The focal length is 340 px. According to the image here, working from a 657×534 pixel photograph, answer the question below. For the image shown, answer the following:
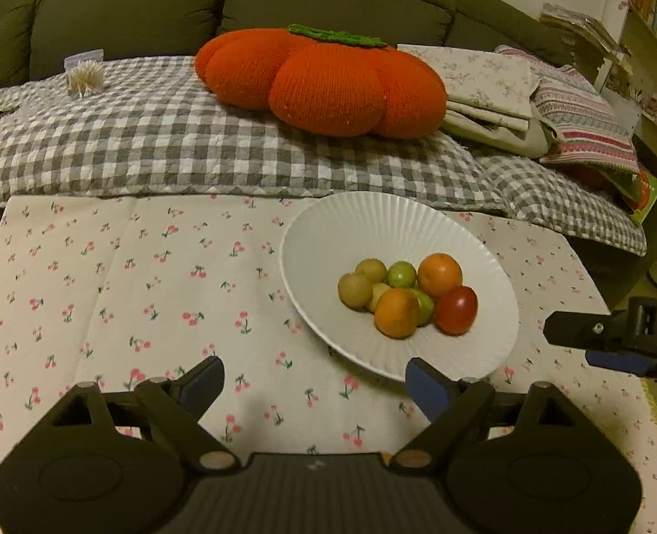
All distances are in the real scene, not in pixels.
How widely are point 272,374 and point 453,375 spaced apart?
127mm

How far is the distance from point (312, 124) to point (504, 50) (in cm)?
69.0

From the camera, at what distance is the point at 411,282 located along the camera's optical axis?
11.29 inches

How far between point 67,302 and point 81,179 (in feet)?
0.545

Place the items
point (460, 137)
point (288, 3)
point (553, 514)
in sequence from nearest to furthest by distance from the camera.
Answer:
1. point (553, 514)
2. point (460, 137)
3. point (288, 3)

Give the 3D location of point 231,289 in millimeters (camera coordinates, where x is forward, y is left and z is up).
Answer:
(269, 80, -18)

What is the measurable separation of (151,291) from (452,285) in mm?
258

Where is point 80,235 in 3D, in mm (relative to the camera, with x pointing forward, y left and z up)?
(278, 257, 36)

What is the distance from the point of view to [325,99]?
1.083ft

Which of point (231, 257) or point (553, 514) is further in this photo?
point (231, 257)

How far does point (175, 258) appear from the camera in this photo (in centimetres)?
28.4

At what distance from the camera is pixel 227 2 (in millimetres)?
635

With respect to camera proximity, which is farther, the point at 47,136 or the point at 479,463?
the point at 47,136

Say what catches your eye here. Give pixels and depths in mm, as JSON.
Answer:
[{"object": "small white tuft", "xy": [86, 78], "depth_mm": 381}, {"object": "cherry-print tablecloth", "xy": [117, 287], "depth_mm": 248}, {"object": "grey checked blanket", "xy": [140, 139], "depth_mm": 324}, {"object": "white ribbed plate", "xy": [364, 224], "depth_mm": 332}, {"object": "big orange pumpkin cushion", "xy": [328, 80], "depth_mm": 325}, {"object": "red tomato", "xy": [456, 310], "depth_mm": 251}]

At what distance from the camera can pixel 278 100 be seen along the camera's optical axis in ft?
1.087

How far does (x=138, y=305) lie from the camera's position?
0.793ft

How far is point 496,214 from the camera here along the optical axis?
0.433 m

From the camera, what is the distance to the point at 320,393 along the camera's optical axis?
22.2 centimetres
